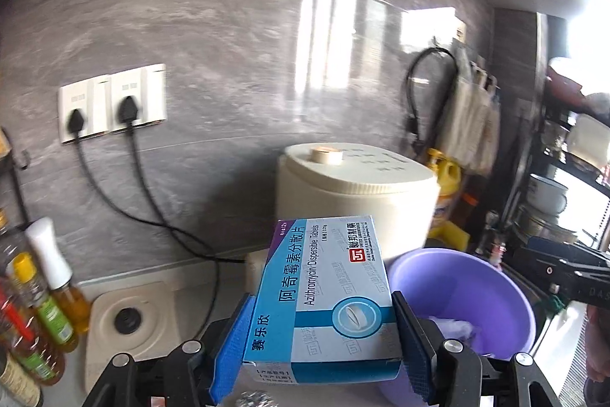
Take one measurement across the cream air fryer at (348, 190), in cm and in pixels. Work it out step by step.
Physical size ≈ 21.7 cm
Opposite edges: (279, 162), (430, 223)
Apparent size = √((430 - 279)² + (223 - 162)²) = 163 px
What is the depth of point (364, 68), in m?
0.413
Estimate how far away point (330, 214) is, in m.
0.269
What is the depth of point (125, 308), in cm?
31.5
